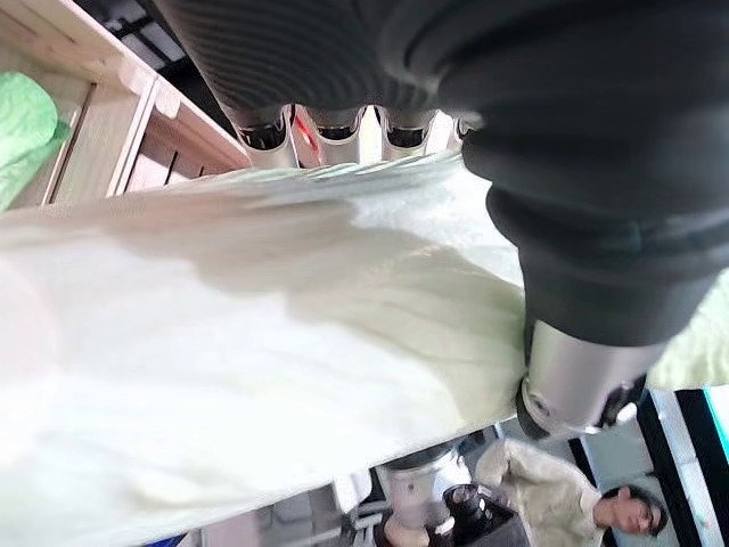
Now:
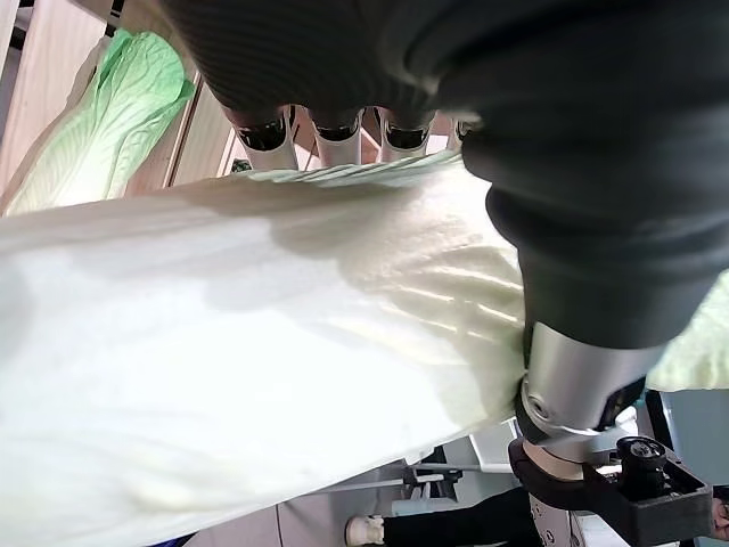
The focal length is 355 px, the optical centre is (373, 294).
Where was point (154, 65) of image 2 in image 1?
[19, 106]
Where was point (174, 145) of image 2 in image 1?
[46, 190]
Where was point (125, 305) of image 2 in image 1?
out of view
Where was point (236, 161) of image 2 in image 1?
hidden
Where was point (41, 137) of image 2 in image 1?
out of view
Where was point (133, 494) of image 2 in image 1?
moved
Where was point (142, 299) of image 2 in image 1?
out of view
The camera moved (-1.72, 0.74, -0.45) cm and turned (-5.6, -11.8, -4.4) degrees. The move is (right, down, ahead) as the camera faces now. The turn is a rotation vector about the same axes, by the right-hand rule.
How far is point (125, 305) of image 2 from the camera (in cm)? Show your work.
In image 1: out of view, so can't triangulate
Estimated depth ≈ 9.7 cm
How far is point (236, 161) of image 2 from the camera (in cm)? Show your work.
In image 1: hidden, so can't triangulate
Estimated depth ≈ 44.5 cm
